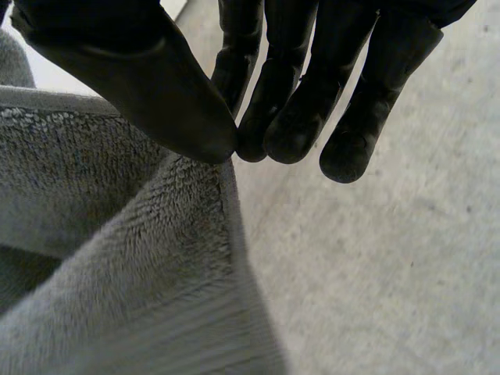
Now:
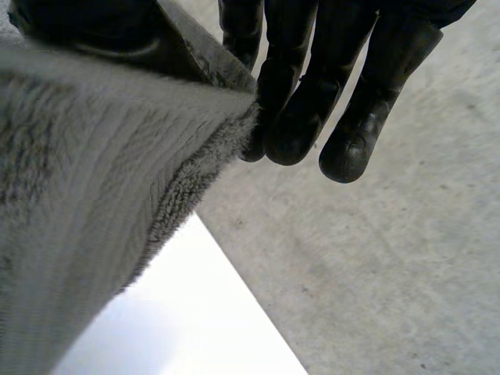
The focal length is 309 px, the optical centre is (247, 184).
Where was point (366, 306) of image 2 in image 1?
out of view
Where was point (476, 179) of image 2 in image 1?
[464, 269]
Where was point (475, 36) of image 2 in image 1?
[410, 153]
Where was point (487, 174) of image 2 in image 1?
[472, 262]
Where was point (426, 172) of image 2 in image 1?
[420, 272]
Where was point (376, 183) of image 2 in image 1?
[380, 293]
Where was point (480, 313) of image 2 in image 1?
out of view
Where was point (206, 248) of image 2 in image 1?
out of view
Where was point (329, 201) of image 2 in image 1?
[342, 322]
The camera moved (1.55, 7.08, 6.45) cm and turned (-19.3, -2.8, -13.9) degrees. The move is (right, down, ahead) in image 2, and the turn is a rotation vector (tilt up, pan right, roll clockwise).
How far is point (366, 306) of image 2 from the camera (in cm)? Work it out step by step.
Match in image 1: out of view, so can't triangulate
Depth ≈ 61.1 cm
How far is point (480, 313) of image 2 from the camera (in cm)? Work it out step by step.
Match in image 1: out of view, so can't triangulate
Depth ≈ 53.8 cm
